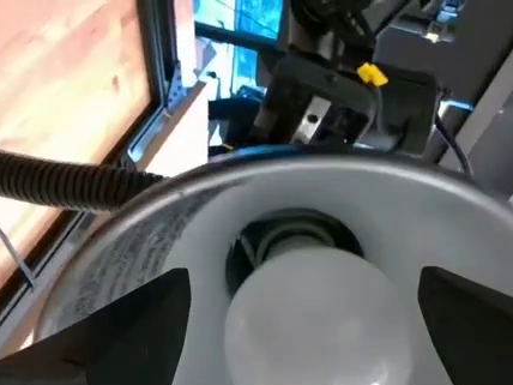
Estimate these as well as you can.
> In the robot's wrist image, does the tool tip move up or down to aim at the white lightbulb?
down
